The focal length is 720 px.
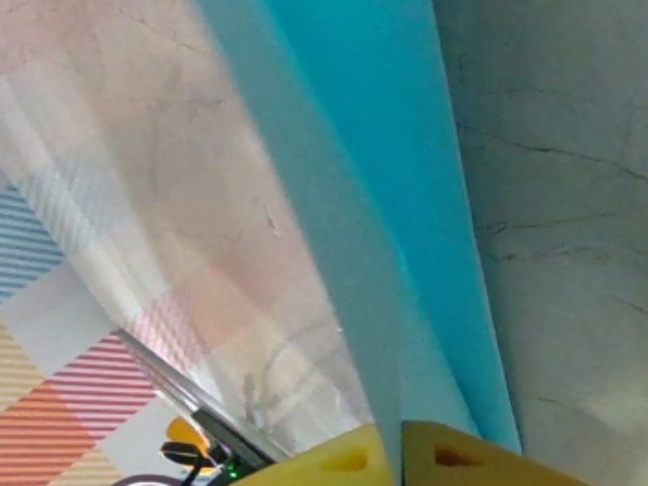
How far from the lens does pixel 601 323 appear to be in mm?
106

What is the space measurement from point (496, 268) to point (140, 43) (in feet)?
0.378

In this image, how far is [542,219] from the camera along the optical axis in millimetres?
101

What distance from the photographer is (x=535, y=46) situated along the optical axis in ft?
0.270

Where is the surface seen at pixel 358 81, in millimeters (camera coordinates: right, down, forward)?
(5, -21, 91)

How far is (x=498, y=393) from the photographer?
5.39 inches

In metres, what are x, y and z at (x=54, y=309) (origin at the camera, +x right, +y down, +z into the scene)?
(-0.254, 0.061, 0.713)

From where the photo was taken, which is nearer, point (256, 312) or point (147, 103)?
point (147, 103)

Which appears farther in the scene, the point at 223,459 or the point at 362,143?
the point at 223,459

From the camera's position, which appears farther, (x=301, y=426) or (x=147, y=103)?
(x=301, y=426)

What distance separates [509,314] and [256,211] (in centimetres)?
9.0

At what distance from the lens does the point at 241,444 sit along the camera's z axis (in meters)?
0.493

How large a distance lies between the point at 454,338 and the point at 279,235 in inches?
3.18

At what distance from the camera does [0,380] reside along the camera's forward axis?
2.294ft

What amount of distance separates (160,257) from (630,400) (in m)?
0.255

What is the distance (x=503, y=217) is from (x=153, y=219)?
0.212 metres

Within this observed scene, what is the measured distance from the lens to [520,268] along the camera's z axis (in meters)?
0.113

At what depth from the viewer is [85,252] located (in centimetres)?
53.6

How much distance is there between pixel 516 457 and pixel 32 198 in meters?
0.575

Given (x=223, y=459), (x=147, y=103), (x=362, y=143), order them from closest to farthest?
(x=362, y=143), (x=147, y=103), (x=223, y=459)

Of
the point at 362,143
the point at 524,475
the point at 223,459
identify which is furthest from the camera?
the point at 223,459

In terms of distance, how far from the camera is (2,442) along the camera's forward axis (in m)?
0.706

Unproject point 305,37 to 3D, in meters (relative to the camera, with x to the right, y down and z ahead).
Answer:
(-0.002, -0.025, 0.088)
